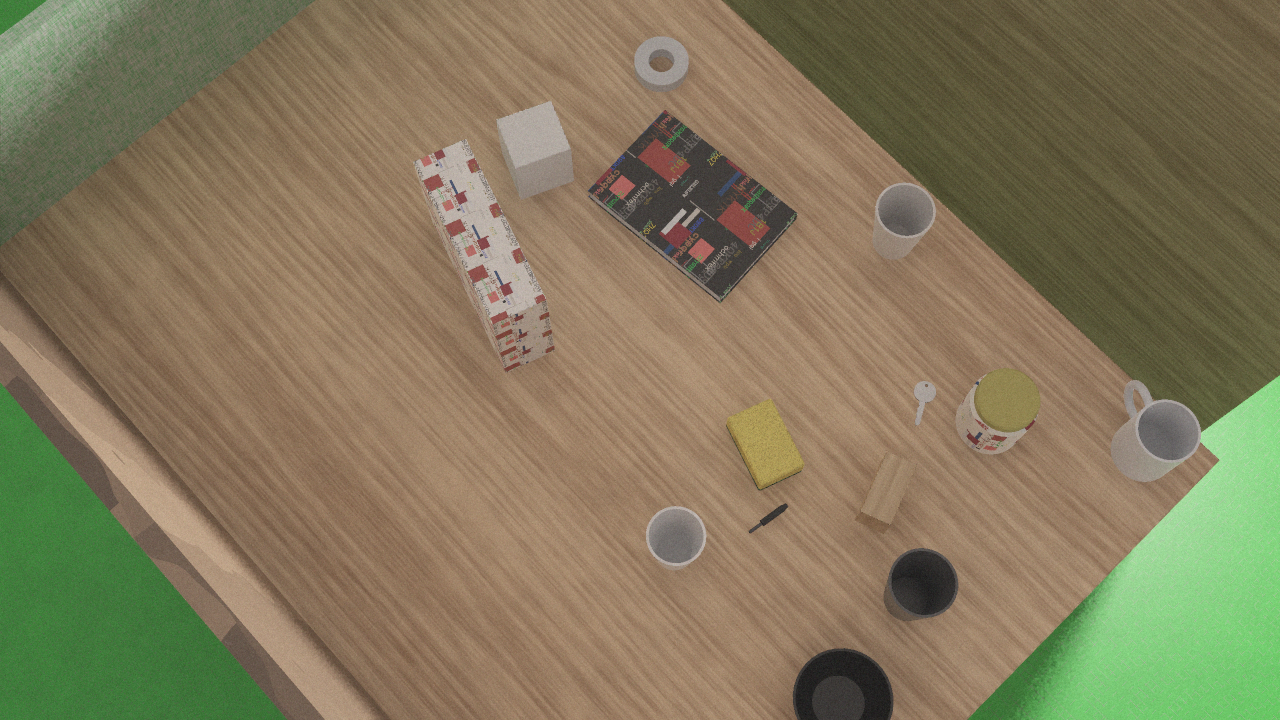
Quick one: depth of the jar seen at (998, 411)?
Options: 3.3 m | 1.7 m | 0.9 m
1.7 m
What's the depth to the box seen at (486, 255)?
Options: 1.6 m | 0.8 m | 3.5 m | 7.3 m
1.6 m
what is distance of the mug seen at (1158, 434) to the camera
Options: 1.0 m | 1.8 m
1.8 m
Checking: how far is the box seen at (486, 255) from the book seen at (692, 205)?
Options: 0.1 m | 0.2 m | 0.3 m
0.3 m
camera to the book seen at (692, 205) distance pls
Options: 1.8 m | 2.6 m
1.8 m
Could you estimate how far the point at (647, 164) is from the camera?
Options: 3.7 m | 1.9 m | 7.3 m | 0.9 m
1.9 m
